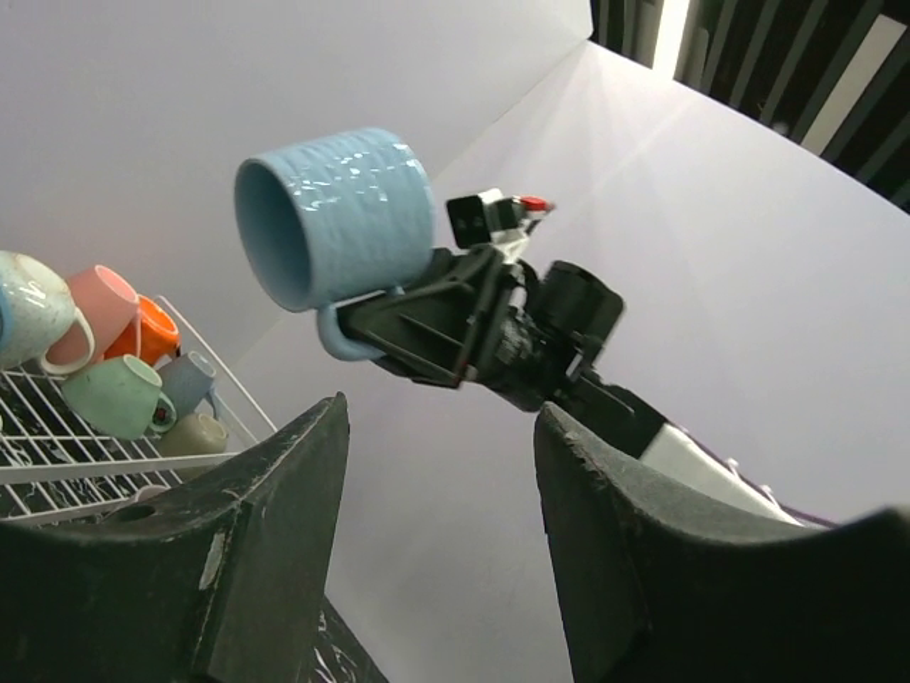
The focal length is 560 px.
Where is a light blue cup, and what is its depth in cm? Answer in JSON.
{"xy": [336, 212], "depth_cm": 28.9}
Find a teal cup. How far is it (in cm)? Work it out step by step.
Location: (115, 394)
Edges: (105, 362), (131, 439)
Span in pixels = sqrt((131 - 105)**2 + (439 - 362)**2) = 81 px
True span ~ 8.4 cm
Depth = focal length * true span / span in pixels = 560 * 8.4 / 81 = 58.1 cm
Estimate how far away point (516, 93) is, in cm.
101.4
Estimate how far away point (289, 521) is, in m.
0.099
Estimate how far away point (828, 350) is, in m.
0.732
